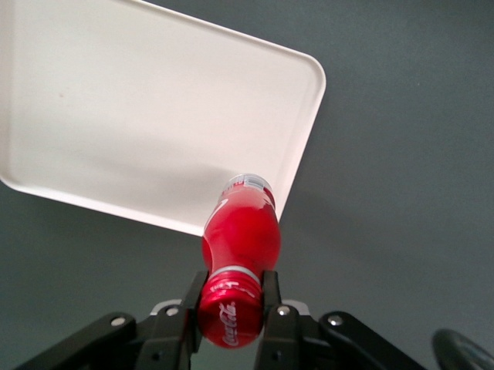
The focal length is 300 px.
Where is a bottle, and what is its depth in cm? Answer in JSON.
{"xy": [241, 239], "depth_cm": 16.2}
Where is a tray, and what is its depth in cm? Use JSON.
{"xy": [137, 104], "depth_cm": 37.1}
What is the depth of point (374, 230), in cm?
44.1
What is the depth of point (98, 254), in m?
0.435
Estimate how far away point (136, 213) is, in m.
0.416
